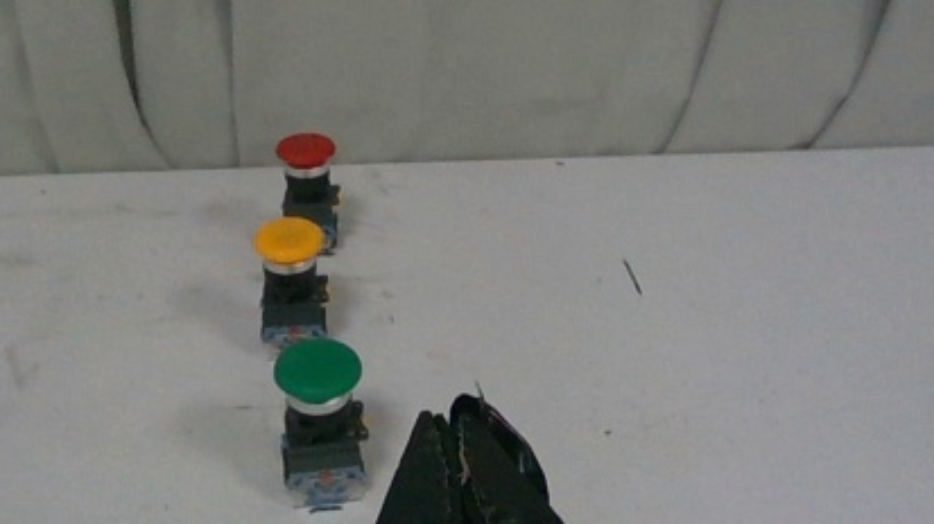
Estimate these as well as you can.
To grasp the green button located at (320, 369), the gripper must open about 3.8 centimetres.
